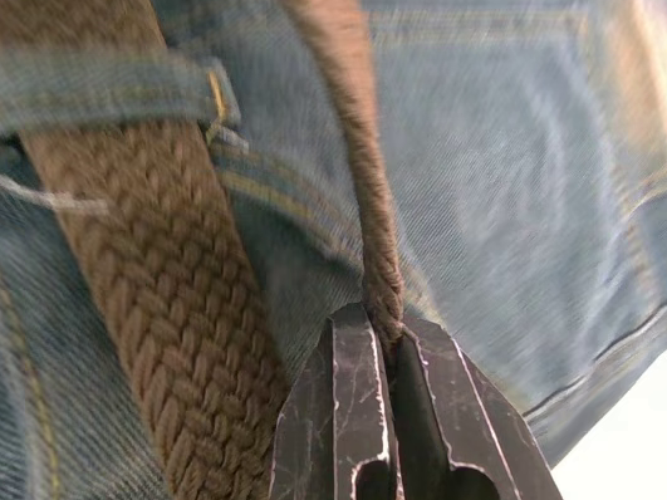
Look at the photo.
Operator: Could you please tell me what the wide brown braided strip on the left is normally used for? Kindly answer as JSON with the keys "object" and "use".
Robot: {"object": "belt", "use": "worn around the waist to hold up trousers"}
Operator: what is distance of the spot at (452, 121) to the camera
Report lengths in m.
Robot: The spot at (452, 121) sits about 0.163 meters away.
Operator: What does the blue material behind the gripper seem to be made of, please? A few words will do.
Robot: Blue denim fabric
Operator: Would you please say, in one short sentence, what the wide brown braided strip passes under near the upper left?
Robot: It passes under a blue loop of fabric with yellowish stitching.
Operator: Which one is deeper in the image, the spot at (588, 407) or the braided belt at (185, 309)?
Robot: It's the spot at (588, 407).
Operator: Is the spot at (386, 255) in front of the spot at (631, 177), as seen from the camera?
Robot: yes
